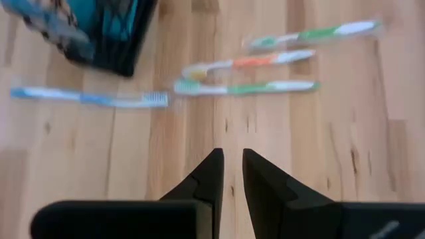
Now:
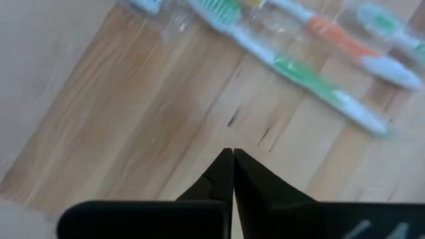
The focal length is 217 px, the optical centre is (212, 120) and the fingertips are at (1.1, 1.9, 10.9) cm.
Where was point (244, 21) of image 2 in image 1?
[204, 84]
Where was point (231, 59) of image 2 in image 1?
[209, 102]
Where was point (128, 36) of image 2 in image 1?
[162, 119]
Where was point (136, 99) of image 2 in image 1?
[179, 143]
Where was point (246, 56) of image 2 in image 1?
[214, 97]
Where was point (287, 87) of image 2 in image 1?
[244, 97]
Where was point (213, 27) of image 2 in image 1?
[192, 95]
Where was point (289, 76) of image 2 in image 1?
[238, 92]
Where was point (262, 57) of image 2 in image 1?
[221, 92]
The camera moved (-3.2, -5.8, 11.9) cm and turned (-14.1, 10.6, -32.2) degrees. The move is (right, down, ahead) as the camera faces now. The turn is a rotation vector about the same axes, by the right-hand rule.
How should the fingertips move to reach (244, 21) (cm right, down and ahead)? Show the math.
Same point in image 1: (204, 84)
Lens distortion: small
With the camera's turn undone = (204, 84) rotated by (14.1, -10.6, 32.2) degrees = (201, 17)
Parallax in x = 201 - 244 = -43 px
Pixels from centre = 201 - 212 = -11 px
Depth = (focal length · move right - pixels from centre · move ahead) / parallax = (217 · (-3.2) - (-11) · 11.9) / (-43) = (-694.4 - (-130.9)) / (-43) = -563.5 / (-43) = 13.1 cm
Right of the camera = (x - centre x) · depth / focal length = (244 - 212) · 13.1 / 217 = 1.9 cm
Down from the camera = (y - centre y) · depth / focal length = (21 - 120) · 13.1 / 217 = -6.0 cm
From the fingertips = (right, down, depth) - fingertips = (1.9, -6.0, 13.1) - (1.1, 1.9, 10.9) = (0.8, -7.9, 2.2) cm
Between the fingers? no
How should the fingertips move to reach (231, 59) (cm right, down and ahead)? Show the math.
Same point in image 1: (209, 102)
Lens distortion: small
With the camera's turn undone = (209, 102) rotated by (14.1, -10.6, 32.2) degrees = (195, 38)
Parallax in x = 195 - 231 = -36 px
Pixels from centre = 195 - 212 = -17 px
Depth = (focal length · move right - pixels from centre · move ahead) / parallax = (217 · (-3.2) - (-17) · 11.9) / (-36) = (-694.4 - (-202.3)) / (-36) = -492.1 / (-36) = 13.7 cm
Right of the camera = (x - centre x) · depth / focal length = (231 - 212) · 13.7 / 217 = 1.2 cm
Down from the camera = (y - centre y) · depth / focal length = (59 - 120) · 13.7 / 217 = -3.9 cm
From the fingertips = (right, down, depth) - fingertips = (1.2, -3.9, 13.7) - (1.1, 1.9, 10.9) = (0.1, -5.8, 2.8) cm
Between the fingers? no
